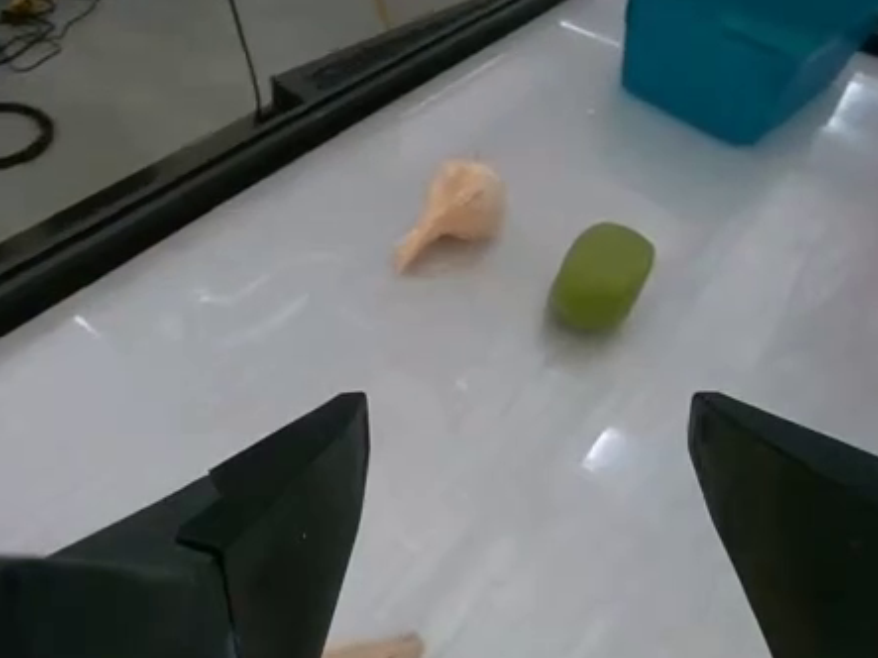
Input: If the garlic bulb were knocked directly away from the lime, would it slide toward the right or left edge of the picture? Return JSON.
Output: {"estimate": "left"}
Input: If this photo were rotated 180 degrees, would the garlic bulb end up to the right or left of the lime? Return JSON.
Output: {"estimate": "right"}
